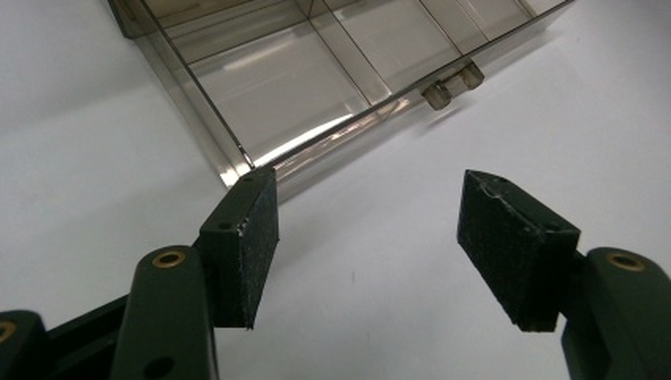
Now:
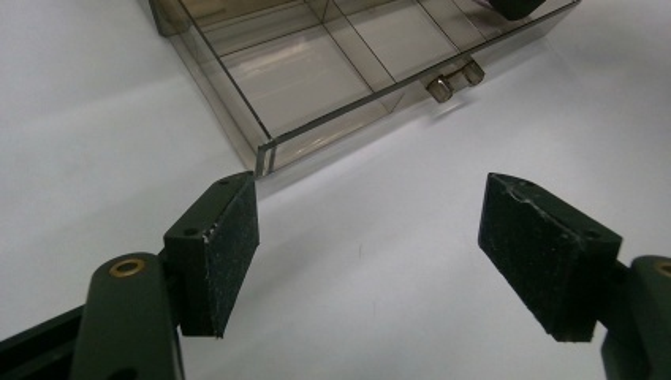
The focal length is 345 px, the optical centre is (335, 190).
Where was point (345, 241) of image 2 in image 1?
[337, 267]
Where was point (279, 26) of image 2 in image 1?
[260, 23]
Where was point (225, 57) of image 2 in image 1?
[196, 64]
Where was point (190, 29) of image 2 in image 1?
[157, 32]
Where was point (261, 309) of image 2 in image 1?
[248, 349]
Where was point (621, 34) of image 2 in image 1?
[622, 24]
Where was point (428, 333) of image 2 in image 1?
[425, 363]
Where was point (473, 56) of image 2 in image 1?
[473, 58]
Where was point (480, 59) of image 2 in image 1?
[479, 59]
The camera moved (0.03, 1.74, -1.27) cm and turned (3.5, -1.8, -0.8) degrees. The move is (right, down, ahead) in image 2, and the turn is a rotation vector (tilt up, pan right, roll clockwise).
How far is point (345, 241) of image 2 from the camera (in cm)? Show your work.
Same point in image 1: (337, 267)
Lens distortion: small
With the camera's turn undone = (337, 267) rotated by (-3.5, 1.8, 0.8) degrees = (347, 290)
Parallax in y = 290 − 241 = 49 px
Pixels from centre = 290 − 190 = 100 px
Depth = (focal length × move down − pixels from centre × move ahead) / parallax = (345 × 1.74 − 100 × (-1.27)) / 49 = (600.3 − (-127)) / 49 = 727.3 / 49 = 14.8 cm
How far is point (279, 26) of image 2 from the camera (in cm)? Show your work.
Same point in image 1: (260, 23)
Lens distortion: small
With the camera's turn undone = (260, 23) rotated by (-3.5, 1.8, 0.8) degrees = (275, 48)
Parallax in y = 48 − 26 = 22 px
Pixels from centre = 48 − 190 = -142 px
Depth = (focal length × move down − pixels from centre × move ahead) / parallax = (345 × 1.74 − (-142) × (-1.27)) / 22 = (600.3 − 180.34) / 22 = 419.96 / 22 = 19.1 cm
